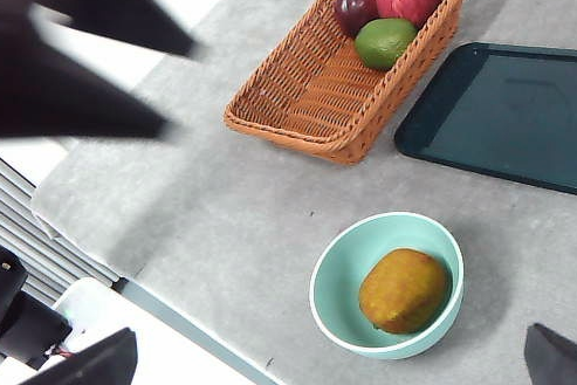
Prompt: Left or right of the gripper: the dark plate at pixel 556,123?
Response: right

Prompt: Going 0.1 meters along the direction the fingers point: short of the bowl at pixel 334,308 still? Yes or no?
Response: Yes.

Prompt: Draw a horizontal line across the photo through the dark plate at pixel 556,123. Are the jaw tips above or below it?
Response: Below.

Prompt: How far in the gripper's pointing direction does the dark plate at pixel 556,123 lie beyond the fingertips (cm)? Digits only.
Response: 37.5

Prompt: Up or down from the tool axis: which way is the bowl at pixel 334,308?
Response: down

